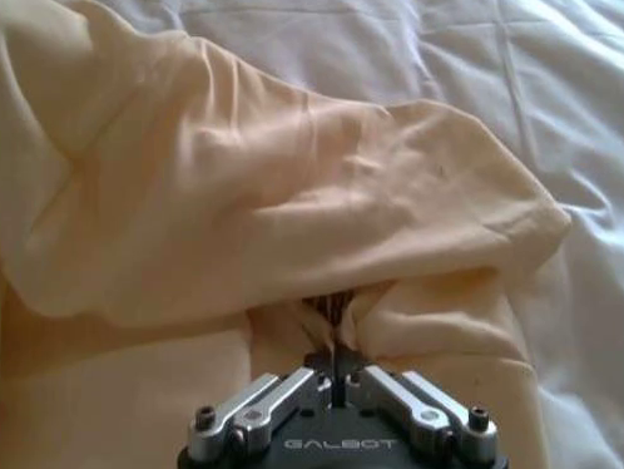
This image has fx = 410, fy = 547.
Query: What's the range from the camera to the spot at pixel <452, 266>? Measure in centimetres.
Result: 21.2cm.
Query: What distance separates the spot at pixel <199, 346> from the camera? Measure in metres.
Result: 0.211m.
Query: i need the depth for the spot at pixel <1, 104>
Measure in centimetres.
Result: 18.7cm.
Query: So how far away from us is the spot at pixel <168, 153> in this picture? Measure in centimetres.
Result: 21.3cm.
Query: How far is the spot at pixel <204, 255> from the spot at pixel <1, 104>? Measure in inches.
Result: 4.2in.
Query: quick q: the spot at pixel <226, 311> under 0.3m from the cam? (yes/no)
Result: Yes.
